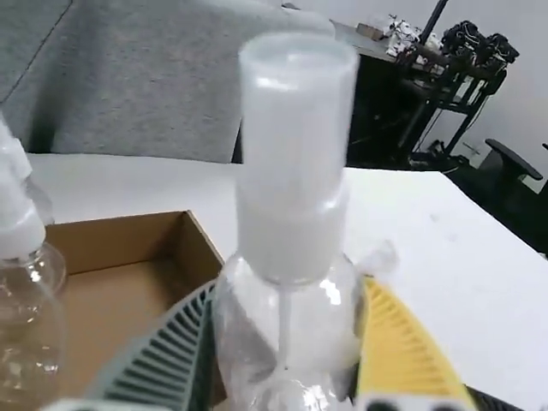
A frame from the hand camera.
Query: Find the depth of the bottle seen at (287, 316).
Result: Close to 8.7 cm.
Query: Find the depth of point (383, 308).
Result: Close to 9.9 cm.
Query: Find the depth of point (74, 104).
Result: Close to 42.2 cm.
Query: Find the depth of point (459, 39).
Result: Close to 166.0 cm.
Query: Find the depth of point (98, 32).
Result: Close to 37.1 cm.
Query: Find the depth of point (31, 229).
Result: Close to 17.9 cm.
